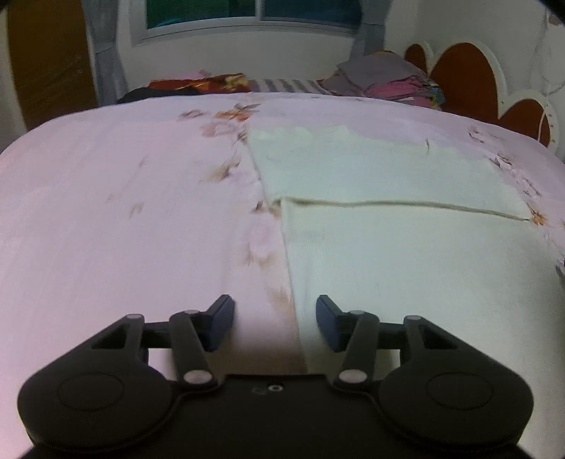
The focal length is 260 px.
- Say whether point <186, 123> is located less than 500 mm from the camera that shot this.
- Yes.
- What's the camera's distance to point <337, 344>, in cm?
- About 11.2 cm.
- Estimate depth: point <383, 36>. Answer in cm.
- About 134.8 cm.
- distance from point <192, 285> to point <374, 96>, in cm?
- About 140.5 cm.
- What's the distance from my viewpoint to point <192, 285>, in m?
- About 0.162 m.
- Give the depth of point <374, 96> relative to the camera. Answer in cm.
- About 117.7 cm.
